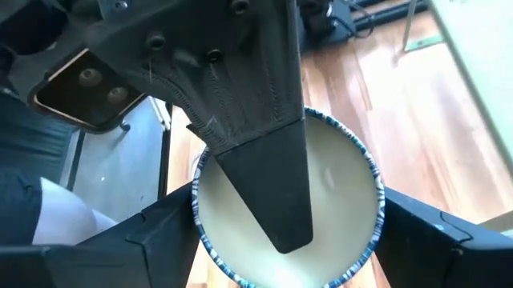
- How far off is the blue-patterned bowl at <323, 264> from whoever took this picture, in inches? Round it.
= 3
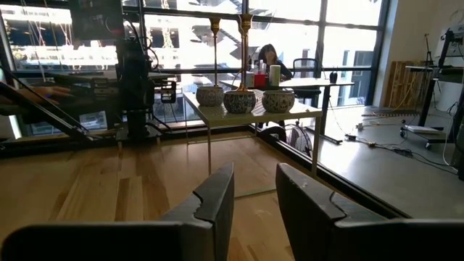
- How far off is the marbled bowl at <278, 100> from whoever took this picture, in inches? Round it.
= 17
